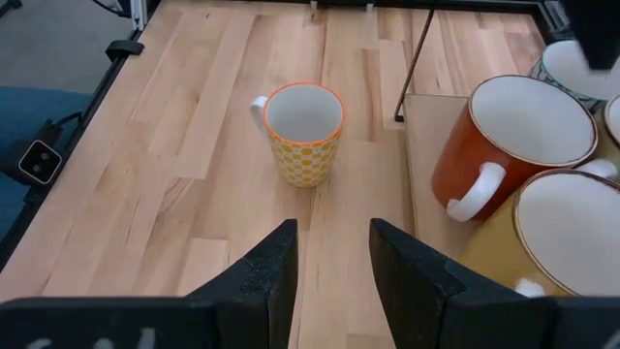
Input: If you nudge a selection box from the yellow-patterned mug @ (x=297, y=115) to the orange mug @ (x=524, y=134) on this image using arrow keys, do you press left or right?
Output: Right.
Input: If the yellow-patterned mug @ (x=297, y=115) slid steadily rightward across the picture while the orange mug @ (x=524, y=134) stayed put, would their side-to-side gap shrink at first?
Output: Yes.
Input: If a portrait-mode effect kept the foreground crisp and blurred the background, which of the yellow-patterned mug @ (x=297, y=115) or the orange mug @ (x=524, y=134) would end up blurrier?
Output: The yellow-patterned mug.
